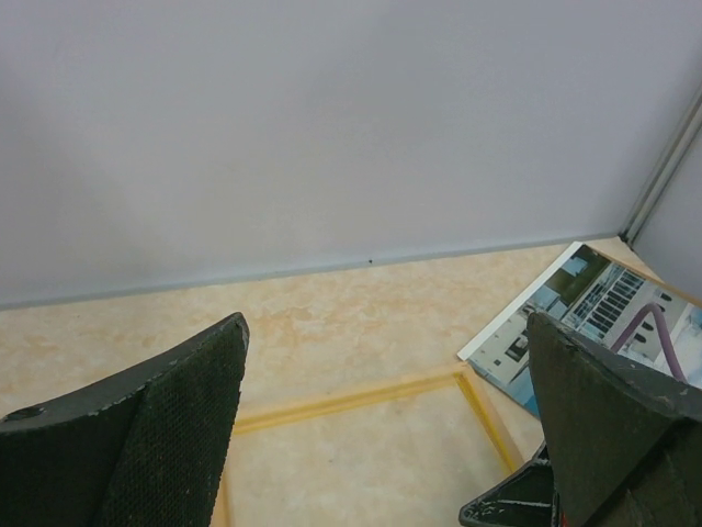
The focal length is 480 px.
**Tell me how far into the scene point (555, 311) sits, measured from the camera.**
Roughly 28.4 inches.

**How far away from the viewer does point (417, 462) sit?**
I'd say 20.9 inches.

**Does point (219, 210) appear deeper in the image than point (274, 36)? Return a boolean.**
true

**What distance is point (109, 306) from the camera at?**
It's roughly 26.7 inches from the lens.

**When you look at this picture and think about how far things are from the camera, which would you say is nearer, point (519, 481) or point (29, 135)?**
It's point (519, 481).

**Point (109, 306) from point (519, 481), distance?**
Looks like 22.4 inches.

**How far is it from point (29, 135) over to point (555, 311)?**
Looks like 28.9 inches.

